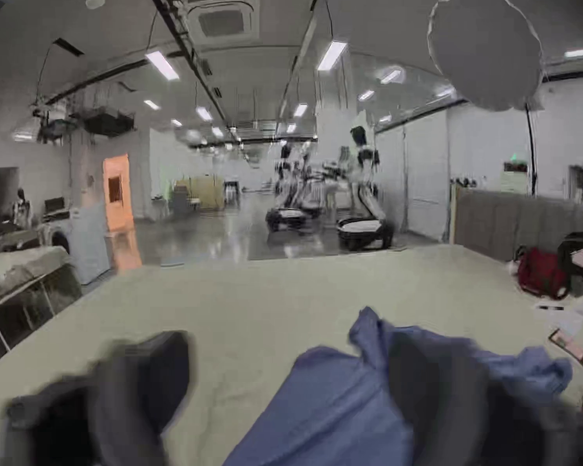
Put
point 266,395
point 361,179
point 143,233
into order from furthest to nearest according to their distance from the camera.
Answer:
1. point 143,233
2. point 361,179
3. point 266,395

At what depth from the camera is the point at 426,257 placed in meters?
1.04

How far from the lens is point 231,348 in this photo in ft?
1.60

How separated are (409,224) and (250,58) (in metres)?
6.59

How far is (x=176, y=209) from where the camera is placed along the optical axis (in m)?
6.32

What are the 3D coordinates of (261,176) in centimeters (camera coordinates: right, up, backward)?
(-106.9, 200.8, -764.6)

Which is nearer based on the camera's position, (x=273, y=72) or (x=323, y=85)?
(x=323, y=85)

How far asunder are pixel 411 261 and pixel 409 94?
9.40 meters

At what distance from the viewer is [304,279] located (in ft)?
2.94

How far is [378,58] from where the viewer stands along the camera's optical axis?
218.56 inches

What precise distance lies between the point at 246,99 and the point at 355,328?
8877 millimetres

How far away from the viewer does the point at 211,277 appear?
0.93 meters

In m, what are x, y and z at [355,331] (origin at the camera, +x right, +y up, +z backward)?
(0.163, -0.250, -0.517)

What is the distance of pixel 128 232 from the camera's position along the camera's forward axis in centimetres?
487.0

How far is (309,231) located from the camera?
13.008ft

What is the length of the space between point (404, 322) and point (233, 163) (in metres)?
7.80

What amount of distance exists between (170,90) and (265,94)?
3.56 meters

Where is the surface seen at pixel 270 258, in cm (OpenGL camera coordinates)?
(-25.9, -30.5, -268.5)

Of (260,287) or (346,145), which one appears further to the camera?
(346,145)

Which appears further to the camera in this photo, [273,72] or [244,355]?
[273,72]

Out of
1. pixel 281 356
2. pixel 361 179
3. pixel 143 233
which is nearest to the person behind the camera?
pixel 281 356

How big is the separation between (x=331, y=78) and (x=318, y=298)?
6.68 metres

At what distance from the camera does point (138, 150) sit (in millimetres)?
5583
